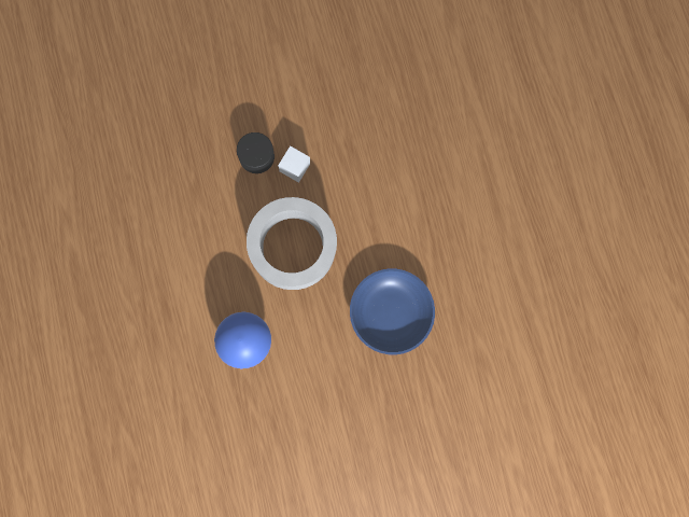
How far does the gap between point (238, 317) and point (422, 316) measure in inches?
8.96

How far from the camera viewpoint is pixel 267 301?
76.6cm

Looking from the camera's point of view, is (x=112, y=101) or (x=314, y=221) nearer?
(x=314, y=221)

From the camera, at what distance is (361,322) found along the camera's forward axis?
0.759 metres

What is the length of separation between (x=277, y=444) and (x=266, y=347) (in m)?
0.127

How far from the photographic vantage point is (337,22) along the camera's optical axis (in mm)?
822

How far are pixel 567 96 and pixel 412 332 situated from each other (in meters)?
0.384

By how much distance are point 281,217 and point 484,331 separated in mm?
295

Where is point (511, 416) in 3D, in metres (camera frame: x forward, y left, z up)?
(0.764, -0.209, -0.197)

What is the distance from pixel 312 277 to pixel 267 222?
8.6 cm

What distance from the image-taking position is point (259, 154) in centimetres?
76.1

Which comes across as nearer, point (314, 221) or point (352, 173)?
point (314, 221)

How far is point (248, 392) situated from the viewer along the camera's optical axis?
75.0 cm

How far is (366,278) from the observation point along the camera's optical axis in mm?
754

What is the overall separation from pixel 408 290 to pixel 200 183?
0.298 m

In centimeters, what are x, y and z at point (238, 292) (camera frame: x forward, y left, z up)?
(76.6, 13.3, -4.2)

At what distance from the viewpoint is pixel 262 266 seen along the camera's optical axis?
0.724 m

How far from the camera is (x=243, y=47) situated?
2.657 feet

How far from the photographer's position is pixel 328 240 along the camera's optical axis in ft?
2.403

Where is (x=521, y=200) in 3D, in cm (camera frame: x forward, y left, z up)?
(80.2, -23.2, 7.6)
